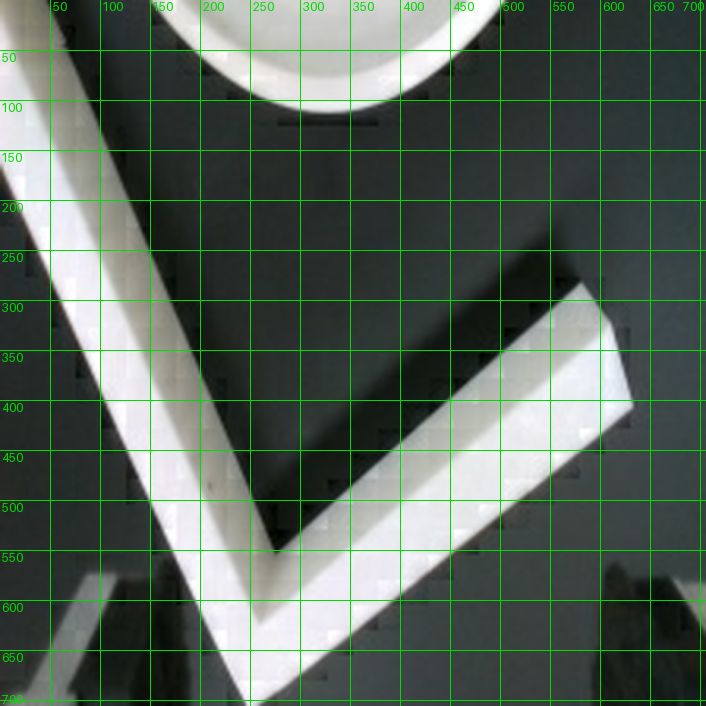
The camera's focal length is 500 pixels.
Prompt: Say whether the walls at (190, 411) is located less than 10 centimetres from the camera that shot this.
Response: No

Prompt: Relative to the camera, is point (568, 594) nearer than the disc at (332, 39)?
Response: No

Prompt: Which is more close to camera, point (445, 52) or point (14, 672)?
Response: Point (445, 52)

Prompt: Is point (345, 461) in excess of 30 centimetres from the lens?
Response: No

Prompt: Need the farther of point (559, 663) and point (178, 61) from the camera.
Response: Point (559, 663)

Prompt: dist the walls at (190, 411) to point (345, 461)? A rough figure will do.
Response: 7 centimetres

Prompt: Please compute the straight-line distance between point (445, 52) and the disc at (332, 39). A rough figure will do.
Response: 4 centimetres

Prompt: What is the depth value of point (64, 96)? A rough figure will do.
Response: 19 centimetres

